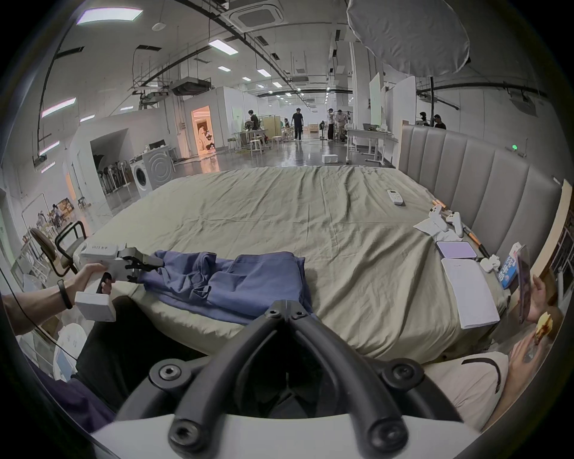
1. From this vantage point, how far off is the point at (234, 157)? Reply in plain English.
Estimated at 4.91 metres.
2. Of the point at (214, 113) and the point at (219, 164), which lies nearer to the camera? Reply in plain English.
The point at (219, 164) is in front.
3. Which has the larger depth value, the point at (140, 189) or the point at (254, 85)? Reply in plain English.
The more distant is the point at (254, 85).
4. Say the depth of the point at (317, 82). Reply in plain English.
5.55 metres.
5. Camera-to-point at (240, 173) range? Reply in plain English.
1.11 metres.
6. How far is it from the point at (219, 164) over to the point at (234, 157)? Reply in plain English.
The distance is about 0.81 metres.
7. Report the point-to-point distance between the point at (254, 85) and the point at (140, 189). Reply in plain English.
Estimated: 6.88 metres.
